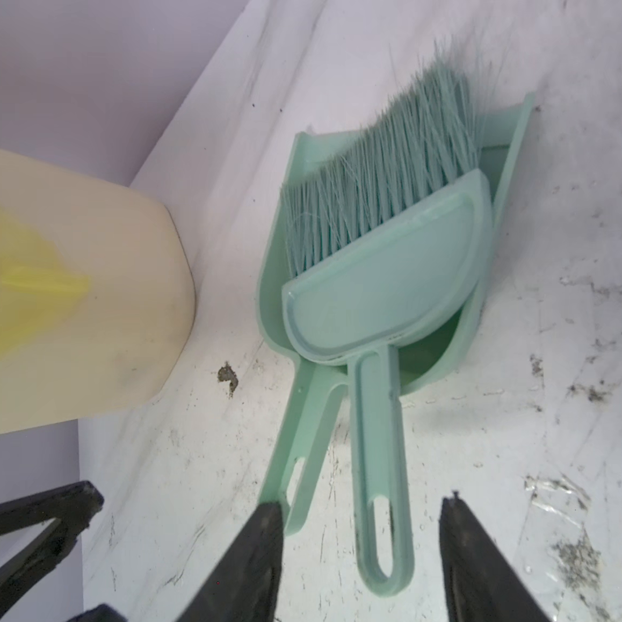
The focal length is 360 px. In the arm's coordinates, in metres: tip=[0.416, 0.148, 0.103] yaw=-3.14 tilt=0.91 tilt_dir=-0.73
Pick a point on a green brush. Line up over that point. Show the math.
Green brush: pixel (389, 213)
Spot straight below the gripper: (487, 450)
Error right in the picture ≈ -0.032 m
Error up in the picture ≈ 0.099 m
Picture right, in the arm's axes = (cos(yaw), sin(yaw)) = (cos(-3.14), sin(-3.14)) = (-1.000, -0.002)
Picture up, in the arm's axes = (-sin(yaw), cos(yaw)) = (0.002, -1.000)
Move = error right × picture right + error up × picture up = -0.032 × (-1.000, -0.002) + 0.099 × (0.002, -1.000) = (0.032, -0.099) m
Goal = tip + move = (0.416, 0.148) + (0.032, -0.099) = (0.448, 0.049) m
Length of the move = √(0.032² + (-0.099)²) = 0.104 m
Lined up before moving (within 0.02 m)? 0.104 ≥ 0.02, so no
